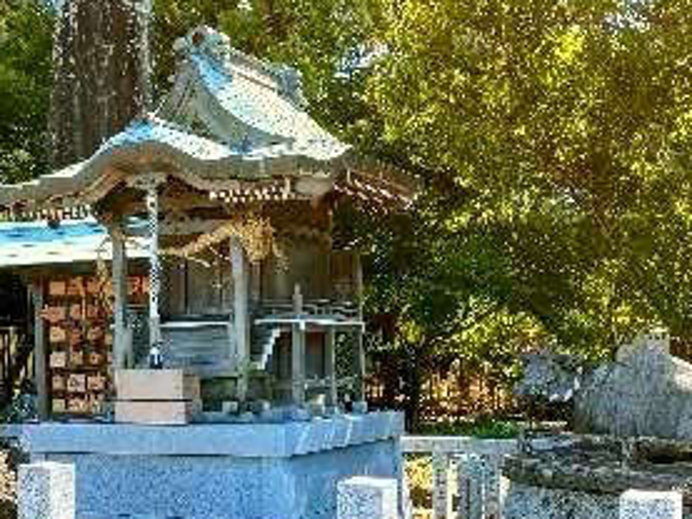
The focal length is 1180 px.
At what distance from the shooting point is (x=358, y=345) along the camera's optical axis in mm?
9809

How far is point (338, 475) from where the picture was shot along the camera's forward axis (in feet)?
27.3

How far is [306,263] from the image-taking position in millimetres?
9223

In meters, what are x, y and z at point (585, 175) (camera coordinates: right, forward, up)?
(2.49, 12.56, 0.85)

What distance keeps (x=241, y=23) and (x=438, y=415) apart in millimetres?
7006

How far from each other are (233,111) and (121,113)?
9433mm

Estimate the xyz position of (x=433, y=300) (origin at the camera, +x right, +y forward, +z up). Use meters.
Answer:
(1.24, 16.93, -0.60)

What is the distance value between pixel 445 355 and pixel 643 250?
7252 millimetres

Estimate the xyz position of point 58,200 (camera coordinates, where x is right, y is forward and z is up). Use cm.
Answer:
(-197, 815, 40)

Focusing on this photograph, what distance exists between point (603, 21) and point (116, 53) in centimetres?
838

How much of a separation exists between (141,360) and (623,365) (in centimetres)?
363

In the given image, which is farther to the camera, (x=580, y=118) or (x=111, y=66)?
(x=111, y=66)

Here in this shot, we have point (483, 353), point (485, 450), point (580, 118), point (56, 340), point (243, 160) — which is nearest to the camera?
point (243, 160)

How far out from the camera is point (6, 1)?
22984 mm

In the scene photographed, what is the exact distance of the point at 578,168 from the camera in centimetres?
1248

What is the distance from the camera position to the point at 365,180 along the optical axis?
844cm

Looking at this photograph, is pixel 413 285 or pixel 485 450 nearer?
pixel 485 450

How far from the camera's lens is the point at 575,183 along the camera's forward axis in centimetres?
1264

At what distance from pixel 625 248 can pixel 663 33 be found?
235cm

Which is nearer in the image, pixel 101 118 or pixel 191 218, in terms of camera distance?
pixel 191 218

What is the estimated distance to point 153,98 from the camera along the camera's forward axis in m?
18.0

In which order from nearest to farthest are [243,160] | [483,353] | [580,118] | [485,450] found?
[243,160], [485,450], [580,118], [483,353]

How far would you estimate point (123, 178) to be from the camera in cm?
789
